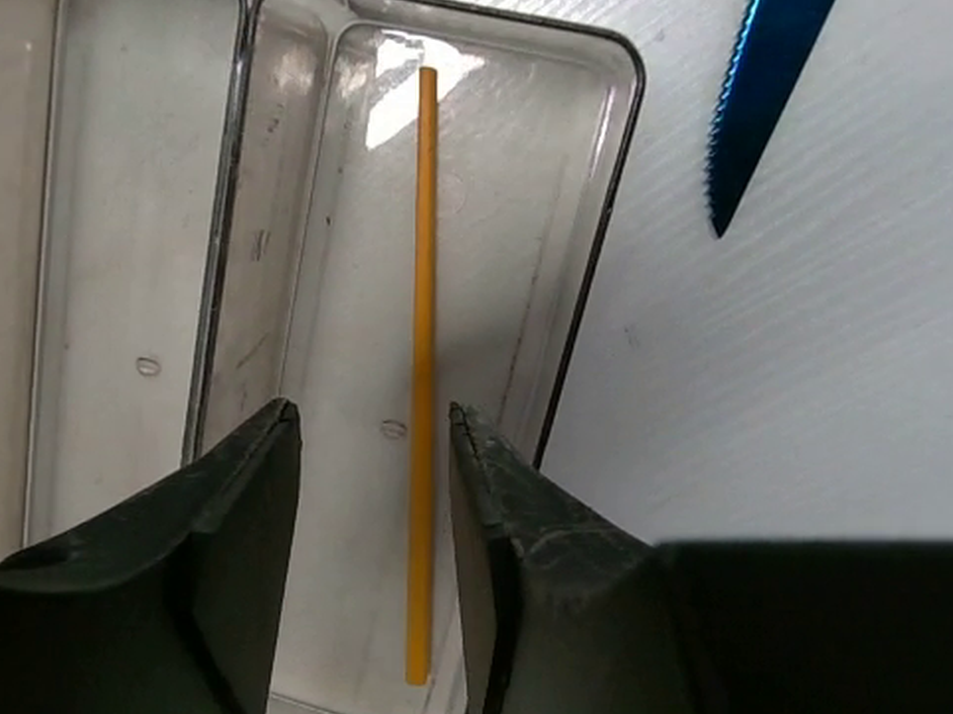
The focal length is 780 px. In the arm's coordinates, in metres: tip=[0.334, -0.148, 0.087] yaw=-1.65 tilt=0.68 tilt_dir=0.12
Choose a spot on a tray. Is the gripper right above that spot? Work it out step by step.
Tray: at (540, 95)
Going straight down, the gripper lands at: (426, 331)
Offset right in the picture ~ 0.030 m
Offset up in the picture ~ 0.065 m
Picture right, in the arm's axes = (cos(yaw), sin(yaw)) = (cos(-1.65), sin(-1.65)) = (-0.079, -0.997)
Picture up, in the arm's axes = (-sin(yaw), cos(yaw)) = (0.997, -0.079)
Move = offset right * picture right + offset up * picture up = 0.030 * (-0.079, -0.997) + 0.065 * (0.997, -0.079) = (0.062, -0.035) m
Goal = tip + move = (0.334, -0.148) + (0.062, -0.035) = (0.396, -0.183) m
Distance to move = sqrt(0.062**2 + (-0.035)**2) = 0.071 m
Lined up (within 0.02 m)? 0.071 >= 0.02, so no
